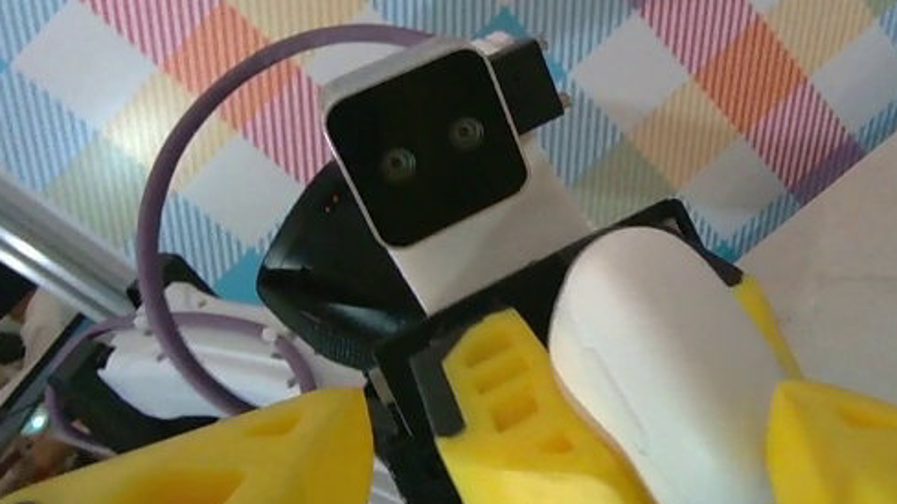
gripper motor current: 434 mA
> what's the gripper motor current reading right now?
434 mA
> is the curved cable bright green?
no, it's purple
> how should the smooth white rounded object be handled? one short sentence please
grip it gently but securely, since its smooth curved surface could slip.
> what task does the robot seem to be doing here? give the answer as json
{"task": "holding a smooth white rounded object in a yellow gripper"}
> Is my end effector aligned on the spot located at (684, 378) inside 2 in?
yes
